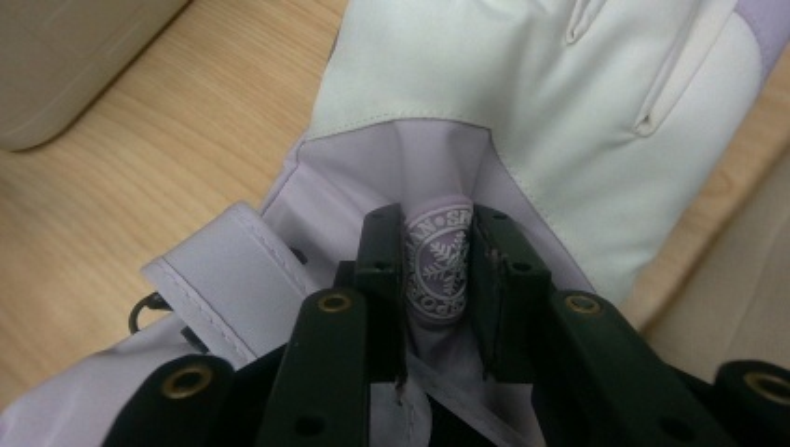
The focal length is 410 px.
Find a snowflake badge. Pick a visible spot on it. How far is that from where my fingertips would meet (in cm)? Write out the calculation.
Where the fingertips would meet: pixel (426, 246), depth ~ 11.2 cm
Snowflake badge: pixel (436, 231), depth ~ 9.5 cm
Forward = object depth - fingertip depth = 9.5 - 11.2 = -1.7 cm
Right of the fingertips ~ 0.1 cm
Down from the fingertips ~ -0.4 cm
Distance = sqrt(forward**2 + right**2 + down**2) = sqrt((-1.7)**2 + 0.1**2 + (-0.4)**2) = 1.7 cm
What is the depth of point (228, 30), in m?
0.207
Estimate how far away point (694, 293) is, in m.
0.135
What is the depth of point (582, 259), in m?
0.114
